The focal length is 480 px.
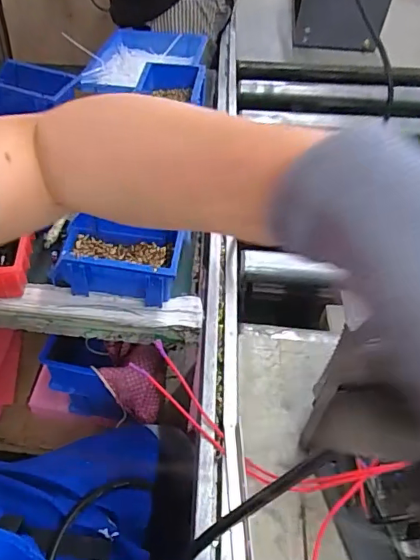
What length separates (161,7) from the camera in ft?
3.96

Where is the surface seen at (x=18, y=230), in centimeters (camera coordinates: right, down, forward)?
(-12.3, -3.0, 28.9)

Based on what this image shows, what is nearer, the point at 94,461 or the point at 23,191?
the point at 23,191

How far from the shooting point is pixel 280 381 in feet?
1.91

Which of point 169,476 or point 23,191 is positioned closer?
point 23,191

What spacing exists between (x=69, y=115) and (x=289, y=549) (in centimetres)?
42.1

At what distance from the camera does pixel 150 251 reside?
0.64 m

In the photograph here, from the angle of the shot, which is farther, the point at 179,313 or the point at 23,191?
the point at 179,313

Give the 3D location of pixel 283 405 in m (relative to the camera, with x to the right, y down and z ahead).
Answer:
(0.078, 0.145, 0.559)

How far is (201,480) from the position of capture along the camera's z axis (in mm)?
486

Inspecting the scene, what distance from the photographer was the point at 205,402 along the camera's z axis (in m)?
0.55

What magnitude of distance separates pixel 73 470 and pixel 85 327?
18.5 centimetres

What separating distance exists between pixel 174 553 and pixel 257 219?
0.52 m

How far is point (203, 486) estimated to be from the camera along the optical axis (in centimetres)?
48.1

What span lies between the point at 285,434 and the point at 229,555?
0.14 m

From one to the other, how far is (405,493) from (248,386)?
18.4cm

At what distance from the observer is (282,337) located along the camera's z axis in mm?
637

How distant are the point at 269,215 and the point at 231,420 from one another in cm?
39.6

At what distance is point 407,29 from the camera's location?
156.8 cm

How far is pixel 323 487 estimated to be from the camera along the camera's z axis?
17.71 inches

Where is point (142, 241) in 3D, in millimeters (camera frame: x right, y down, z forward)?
(-96, -48, 637)
